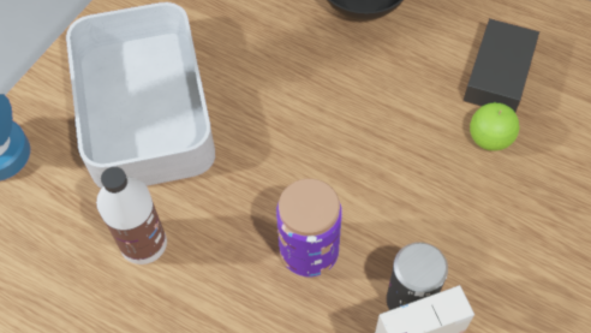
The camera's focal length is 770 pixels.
checking depth order, the can at <416, 274> or the bin at <139, 94> nearer the camera?
The can.
Depth estimate for the bottle at <131, 216>, please. Give it in inches.
37.4 inches.
What's the distance to the spot at pixel <258, 192> from the camera position (inches)?
44.0 inches.
Range to the spot at pixel <359, 225> (inches)?
42.8 inches.
Find the real distance, not the image one, between the bin at <139, 94> and the bottle at <131, 216>. Give it in inches.
12.3 inches.
Depth of the spot at pixel <400, 295> from the viewer (inches)?
37.2 inches.
How much distance separates the camera from the spot at pixel <333, 260> (inches)?
40.6 inches.
What distance is the spot at pixel <554, 243> from the camera at (inches)?
42.0 inches.
